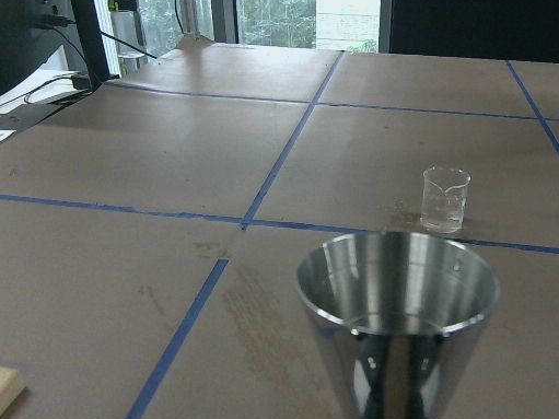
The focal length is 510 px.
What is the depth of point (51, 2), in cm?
98.1
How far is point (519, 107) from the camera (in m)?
0.921
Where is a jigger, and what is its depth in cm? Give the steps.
Position in the image: (380, 359)
Edges: (314, 336), (478, 336)
Span in the image = 478 − 314 = 164 px
Actual span ≈ 6.5 cm
Distance = focal length × actual span / span in the image = 510 × 6.5 / 164 = 20.2 cm
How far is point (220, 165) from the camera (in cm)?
68.0
